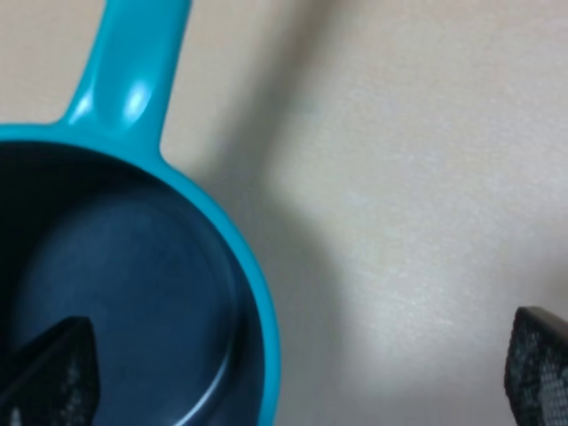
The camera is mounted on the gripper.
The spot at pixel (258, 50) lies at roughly 18 centimeters from the camera.
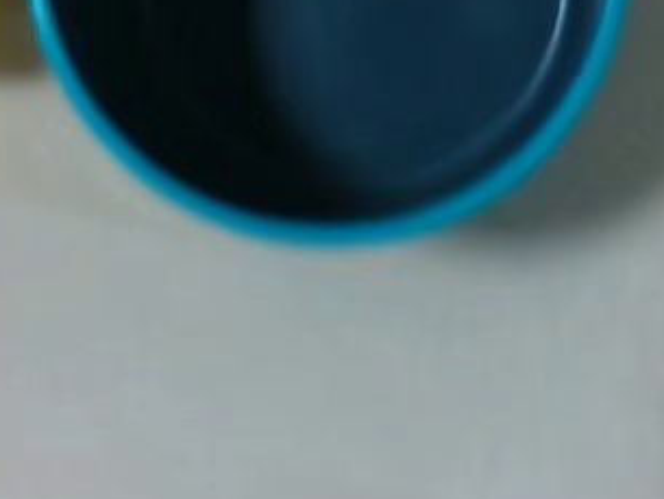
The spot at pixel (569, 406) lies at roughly 31 centimeters from the camera.
